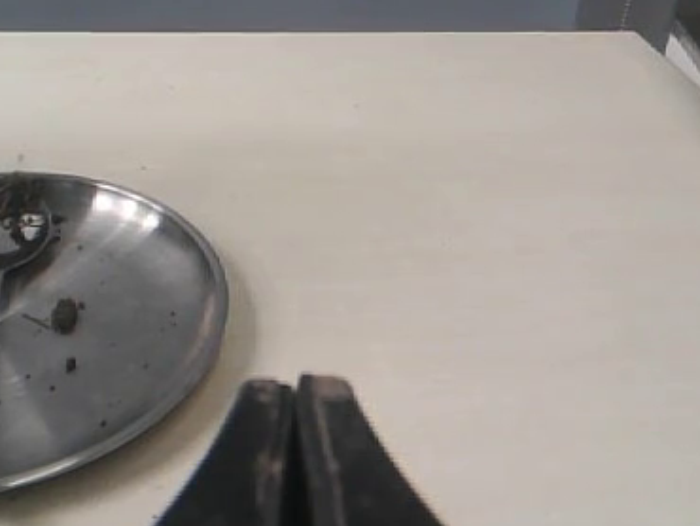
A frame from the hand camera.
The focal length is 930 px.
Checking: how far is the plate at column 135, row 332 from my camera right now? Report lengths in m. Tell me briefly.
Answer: Depth: 0.399 meters.
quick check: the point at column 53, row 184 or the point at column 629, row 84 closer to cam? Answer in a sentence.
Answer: The nearer one is the point at column 53, row 184.
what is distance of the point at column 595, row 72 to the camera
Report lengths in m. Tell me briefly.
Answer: Close to 0.653 meters.
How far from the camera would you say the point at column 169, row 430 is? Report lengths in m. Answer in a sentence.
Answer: Its depth is about 0.364 meters.
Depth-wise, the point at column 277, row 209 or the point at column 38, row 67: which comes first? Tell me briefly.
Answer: The point at column 277, row 209, I think.
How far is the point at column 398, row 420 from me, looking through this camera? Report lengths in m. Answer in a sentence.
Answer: Its depth is about 0.378 meters.
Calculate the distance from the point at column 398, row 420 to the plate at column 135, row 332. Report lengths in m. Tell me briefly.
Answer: approx 0.118 meters
